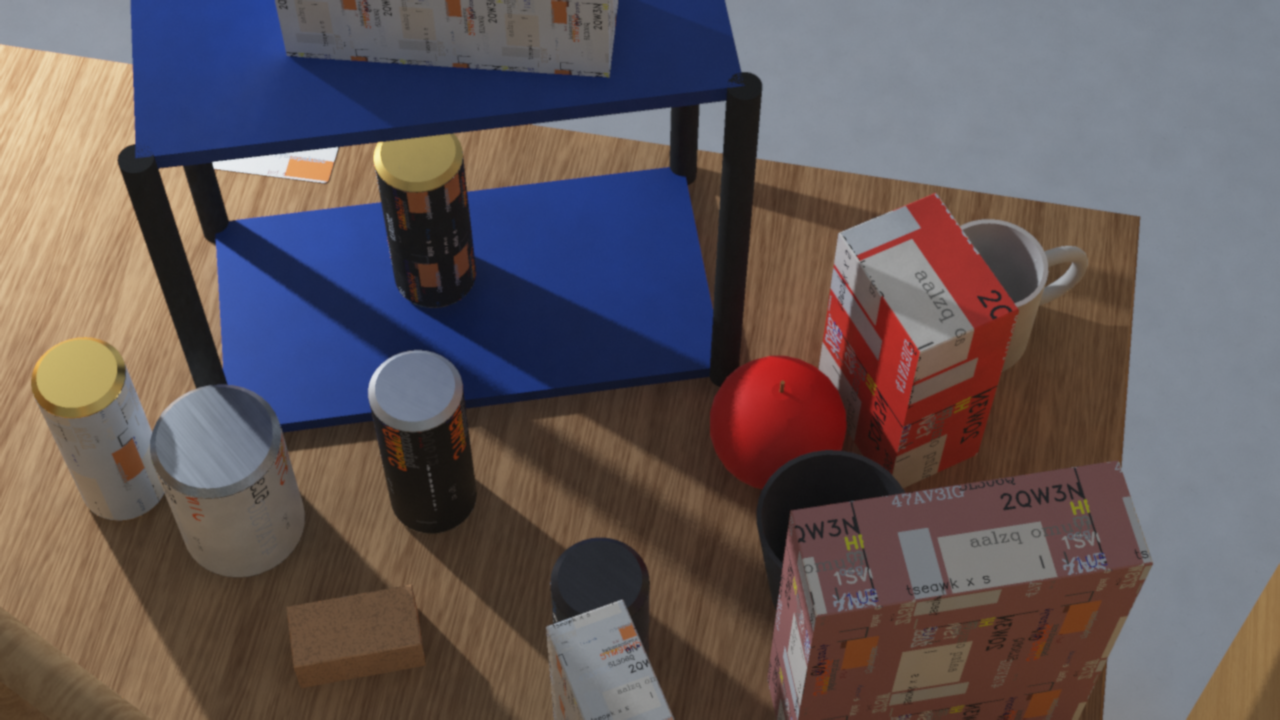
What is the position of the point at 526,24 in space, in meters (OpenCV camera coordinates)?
(-0.057, -0.170, 1.056)

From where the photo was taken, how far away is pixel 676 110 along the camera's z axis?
1.34m

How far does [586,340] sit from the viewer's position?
4.371 feet

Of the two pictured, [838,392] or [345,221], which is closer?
[838,392]

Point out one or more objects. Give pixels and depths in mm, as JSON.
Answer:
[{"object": "box", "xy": [355, 636], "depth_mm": 1202}]

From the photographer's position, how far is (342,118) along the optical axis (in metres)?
1.07

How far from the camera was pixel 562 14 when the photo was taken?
1047 millimetres

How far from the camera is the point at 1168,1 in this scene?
8.629 feet

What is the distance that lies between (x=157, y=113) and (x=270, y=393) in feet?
0.92

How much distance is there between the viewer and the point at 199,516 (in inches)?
46.71

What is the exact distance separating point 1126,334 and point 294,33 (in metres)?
0.58

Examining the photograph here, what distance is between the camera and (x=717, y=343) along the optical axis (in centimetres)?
128.6

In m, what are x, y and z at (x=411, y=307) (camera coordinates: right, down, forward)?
(-0.147, -0.034, 1.345)

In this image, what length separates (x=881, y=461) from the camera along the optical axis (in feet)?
4.17

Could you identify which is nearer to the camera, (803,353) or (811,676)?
(811,676)

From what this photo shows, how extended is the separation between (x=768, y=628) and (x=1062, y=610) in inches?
9.08

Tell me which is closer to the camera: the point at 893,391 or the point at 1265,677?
the point at 893,391

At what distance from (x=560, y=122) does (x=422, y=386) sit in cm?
138.9
